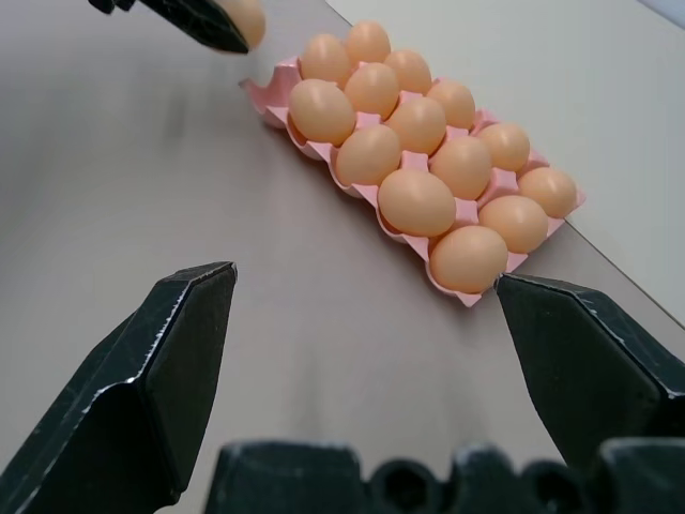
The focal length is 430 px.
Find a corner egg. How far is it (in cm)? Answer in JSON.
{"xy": [369, 154], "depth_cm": 26.8}
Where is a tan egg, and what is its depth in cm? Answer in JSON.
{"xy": [417, 206], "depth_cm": 25.0}
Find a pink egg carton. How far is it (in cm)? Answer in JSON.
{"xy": [270, 101], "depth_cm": 32.8}
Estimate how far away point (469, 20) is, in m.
0.459
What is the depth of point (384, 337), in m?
0.251
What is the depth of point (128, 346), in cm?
6.0
